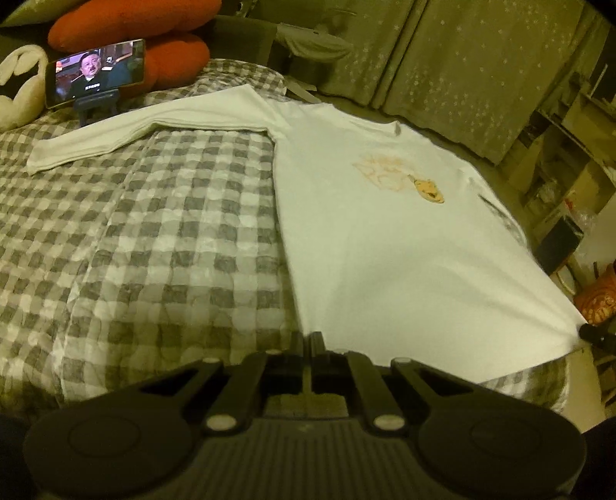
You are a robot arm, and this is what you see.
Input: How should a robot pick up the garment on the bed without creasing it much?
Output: Pinch it gently at the edge of the fabric and lift slowly so that it doesn't bunch up or snag.
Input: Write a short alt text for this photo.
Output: A white garment laid out on a checked bed, seen from just behind a dark gripper.
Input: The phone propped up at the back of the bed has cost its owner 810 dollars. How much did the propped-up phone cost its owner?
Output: It cost 810 dollars.
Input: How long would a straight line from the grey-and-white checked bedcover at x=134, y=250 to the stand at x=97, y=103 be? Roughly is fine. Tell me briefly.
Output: Close to 281 millimetres.
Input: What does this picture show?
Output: A white long-sleeved top is spread out on a checked bedcover in front of a dark gripper, with a propped-up phone, some plush-looking items and curtains in the background.
